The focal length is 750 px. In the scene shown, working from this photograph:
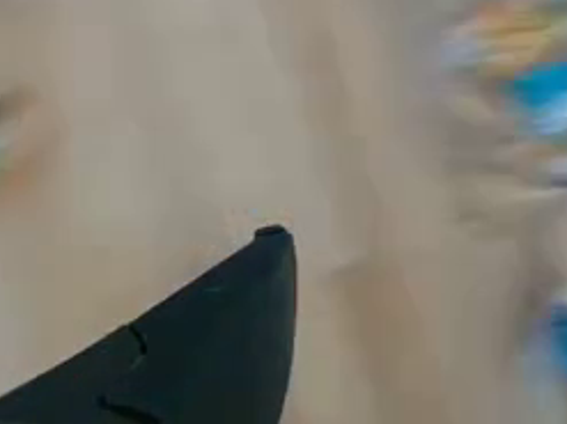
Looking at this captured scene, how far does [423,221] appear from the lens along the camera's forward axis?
326 mm

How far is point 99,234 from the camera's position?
31.5 centimetres

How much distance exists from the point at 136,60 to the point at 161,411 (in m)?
0.27

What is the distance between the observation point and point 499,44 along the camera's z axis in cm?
31.2

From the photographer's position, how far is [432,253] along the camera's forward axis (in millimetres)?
325

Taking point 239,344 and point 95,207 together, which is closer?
point 239,344

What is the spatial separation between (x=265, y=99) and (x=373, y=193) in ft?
0.20

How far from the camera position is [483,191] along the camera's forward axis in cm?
32.7

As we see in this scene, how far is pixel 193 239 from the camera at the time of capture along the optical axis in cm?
31.8

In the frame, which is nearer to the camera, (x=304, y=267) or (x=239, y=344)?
(x=239, y=344)

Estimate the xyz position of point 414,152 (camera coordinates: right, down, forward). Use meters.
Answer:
(0.058, -0.026, 0.326)

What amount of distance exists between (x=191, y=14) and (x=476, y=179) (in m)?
0.14

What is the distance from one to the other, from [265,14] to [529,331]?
182 millimetres

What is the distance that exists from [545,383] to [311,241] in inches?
4.81

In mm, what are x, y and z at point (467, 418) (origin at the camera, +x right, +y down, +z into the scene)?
(80, 89, 324)

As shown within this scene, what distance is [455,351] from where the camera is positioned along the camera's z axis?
325 millimetres

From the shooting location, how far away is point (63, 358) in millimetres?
312

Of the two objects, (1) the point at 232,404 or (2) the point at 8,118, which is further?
(2) the point at 8,118

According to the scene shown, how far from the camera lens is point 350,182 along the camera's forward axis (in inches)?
12.74

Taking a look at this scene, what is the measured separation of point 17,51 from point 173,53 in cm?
6.0

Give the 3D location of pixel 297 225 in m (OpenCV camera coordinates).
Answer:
(0.007, 0.005, 0.321)
